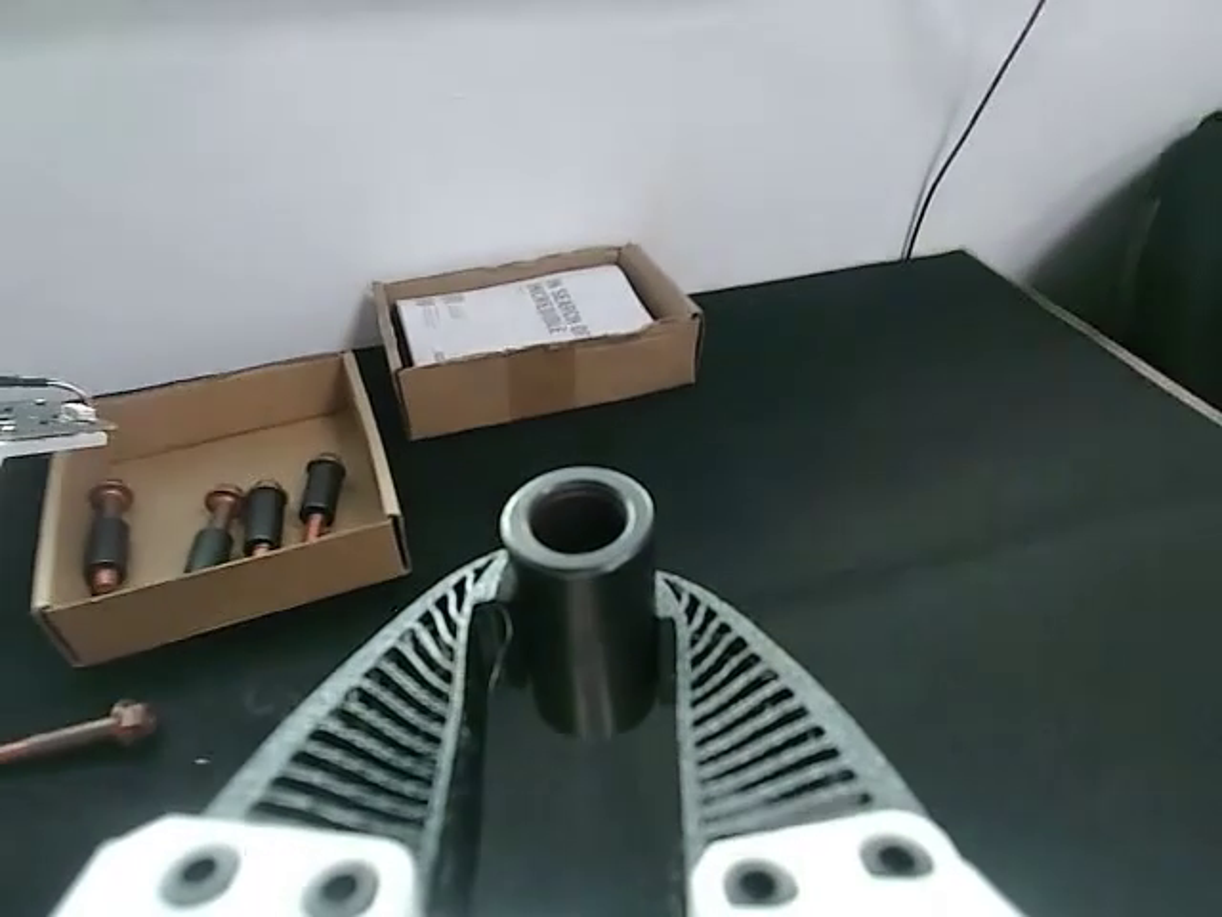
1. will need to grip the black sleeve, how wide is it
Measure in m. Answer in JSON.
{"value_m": 0.02}
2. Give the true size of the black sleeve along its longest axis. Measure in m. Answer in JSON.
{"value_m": 0.04}
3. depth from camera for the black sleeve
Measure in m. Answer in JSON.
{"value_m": 0.11}
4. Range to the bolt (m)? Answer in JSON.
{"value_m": 0.36}
